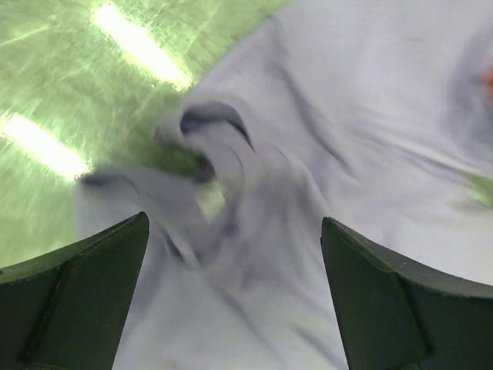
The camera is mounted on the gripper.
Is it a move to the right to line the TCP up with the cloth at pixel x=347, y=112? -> Yes
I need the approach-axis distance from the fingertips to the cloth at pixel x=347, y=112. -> 9.9 cm
